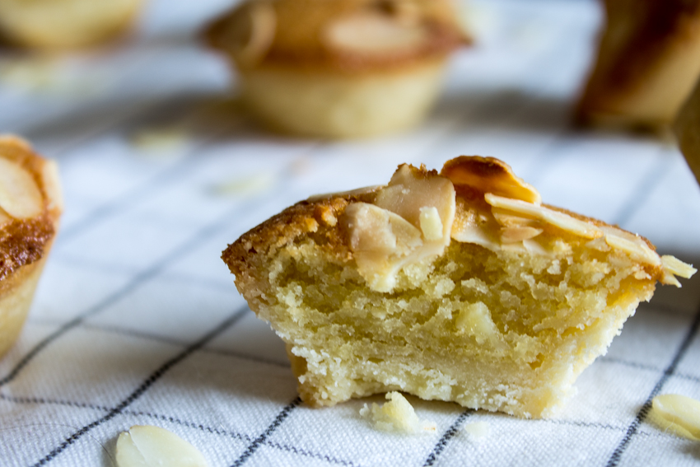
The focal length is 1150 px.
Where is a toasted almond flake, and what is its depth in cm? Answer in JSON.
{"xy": [544, 216], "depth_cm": 16.2}
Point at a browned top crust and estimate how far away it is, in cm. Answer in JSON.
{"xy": [337, 239], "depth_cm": 16.3}
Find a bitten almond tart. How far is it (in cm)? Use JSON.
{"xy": [443, 288], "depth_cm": 16.5}
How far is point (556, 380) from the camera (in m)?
0.17
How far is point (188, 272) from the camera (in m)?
0.22
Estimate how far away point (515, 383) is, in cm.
17.0
